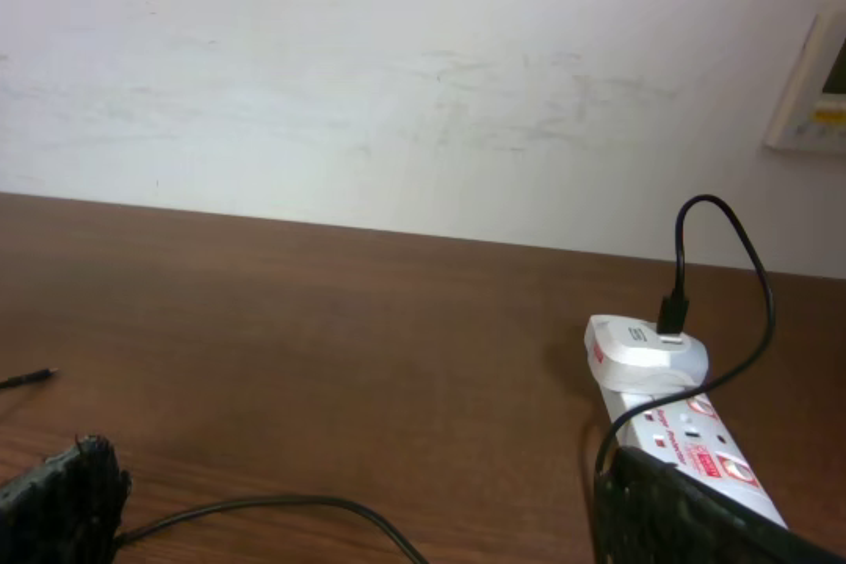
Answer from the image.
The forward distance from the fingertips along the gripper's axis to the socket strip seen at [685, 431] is 174 millimetres.
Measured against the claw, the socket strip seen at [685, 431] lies right.
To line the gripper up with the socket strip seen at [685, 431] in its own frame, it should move 195 millimetres right and 143 millimetres down.
